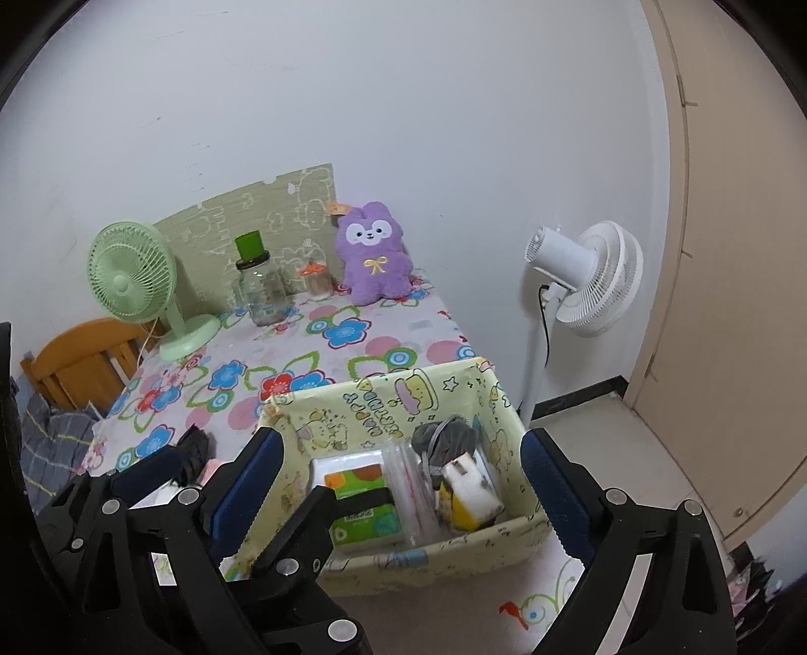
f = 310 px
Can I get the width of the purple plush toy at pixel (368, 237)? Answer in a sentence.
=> To fit around the purple plush toy at pixel (368, 237), the fingers should spread 11.9 cm.
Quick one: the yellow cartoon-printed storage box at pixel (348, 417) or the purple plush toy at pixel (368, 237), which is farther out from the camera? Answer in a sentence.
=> Checking the purple plush toy at pixel (368, 237) against the yellow cartoon-printed storage box at pixel (348, 417), the farther from the camera turns out to be the purple plush toy.
